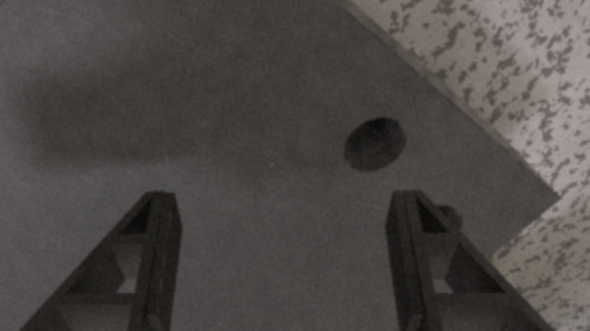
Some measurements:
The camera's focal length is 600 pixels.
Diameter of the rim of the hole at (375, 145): 1.7 cm
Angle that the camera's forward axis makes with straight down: 42°
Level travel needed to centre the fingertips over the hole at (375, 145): 3.0 cm
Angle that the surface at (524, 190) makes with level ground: 0°
